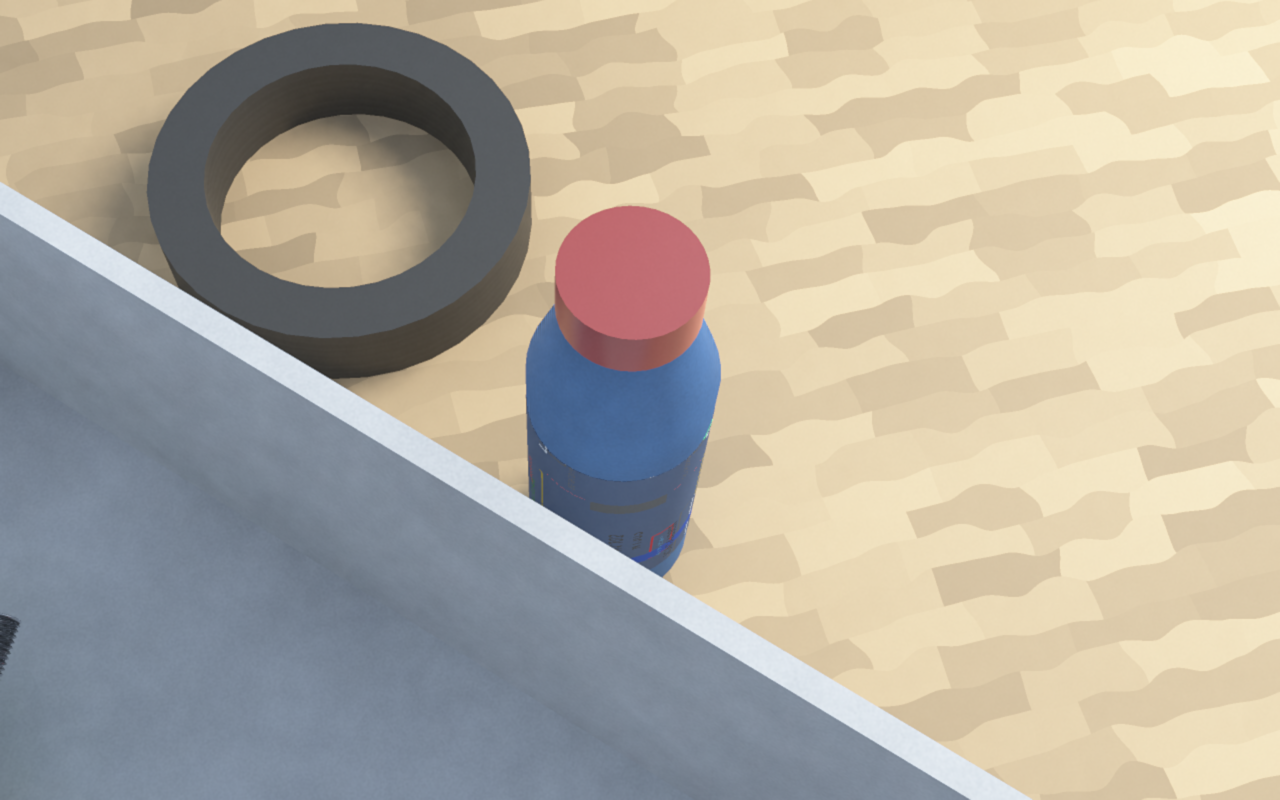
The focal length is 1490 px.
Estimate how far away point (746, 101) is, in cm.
46.9
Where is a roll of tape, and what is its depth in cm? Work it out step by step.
Location: (330, 87)
Edges: (186, 91), (512, 286)
Apparent size = √((512 - 186)² + (286 - 91)²) = 380 px
Actual size ≈ 11.0 cm
Depth = focal length × actual size / apparent size = 1490 × 11.0 / 380 = 43.1 cm
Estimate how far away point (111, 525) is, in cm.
39.3
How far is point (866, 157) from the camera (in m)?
0.462
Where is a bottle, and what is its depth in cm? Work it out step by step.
Location: (624, 383)
Edges: (526, 363), (714, 406)
Apparent size = √((714 - 526)² + (406 - 363)²) = 193 px
Actual size ≈ 4.1 cm
Depth = focal length × actual size / apparent size = 1490 × 4.1 / 193 = 31.7 cm
